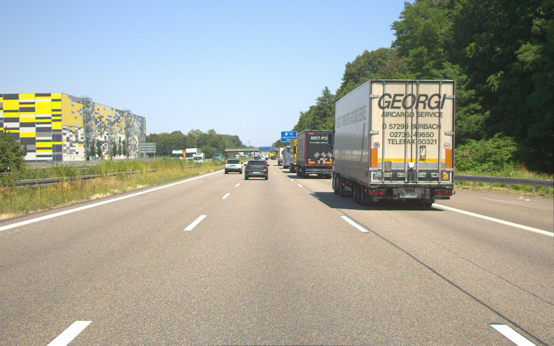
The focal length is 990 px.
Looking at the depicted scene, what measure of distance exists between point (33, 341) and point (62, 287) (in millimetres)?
3375

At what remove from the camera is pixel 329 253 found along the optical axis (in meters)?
15.8

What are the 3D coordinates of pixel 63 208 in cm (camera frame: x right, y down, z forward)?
(-618, 114, 2881)

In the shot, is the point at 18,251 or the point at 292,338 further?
the point at 18,251

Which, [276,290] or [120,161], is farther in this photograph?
[120,161]

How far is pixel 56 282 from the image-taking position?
11.8 meters

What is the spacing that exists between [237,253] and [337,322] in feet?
21.9

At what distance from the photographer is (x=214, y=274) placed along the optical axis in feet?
42.2

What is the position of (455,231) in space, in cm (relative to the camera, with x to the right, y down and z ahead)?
(378, 129, 2071)

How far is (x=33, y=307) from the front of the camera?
9.89 m

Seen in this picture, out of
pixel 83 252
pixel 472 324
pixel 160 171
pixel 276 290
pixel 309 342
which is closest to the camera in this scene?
pixel 309 342

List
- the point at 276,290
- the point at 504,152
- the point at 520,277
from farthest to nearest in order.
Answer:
the point at 504,152 > the point at 520,277 > the point at 276,290

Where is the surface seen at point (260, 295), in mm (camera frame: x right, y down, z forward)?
(-165, 1385, 10969)

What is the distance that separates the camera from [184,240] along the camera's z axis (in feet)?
59.7

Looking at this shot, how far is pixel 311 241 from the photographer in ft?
59.9

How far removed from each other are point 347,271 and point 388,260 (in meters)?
1.42

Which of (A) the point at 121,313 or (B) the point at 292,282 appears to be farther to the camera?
(B) the point at 292,282

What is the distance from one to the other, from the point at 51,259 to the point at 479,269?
20.5ft

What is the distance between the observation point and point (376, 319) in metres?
9.32

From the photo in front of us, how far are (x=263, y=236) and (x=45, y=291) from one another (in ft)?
27.1

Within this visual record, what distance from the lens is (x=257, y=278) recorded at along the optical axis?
1243 centimetres

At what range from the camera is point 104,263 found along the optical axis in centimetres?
1405

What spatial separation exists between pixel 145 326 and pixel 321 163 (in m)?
71.3
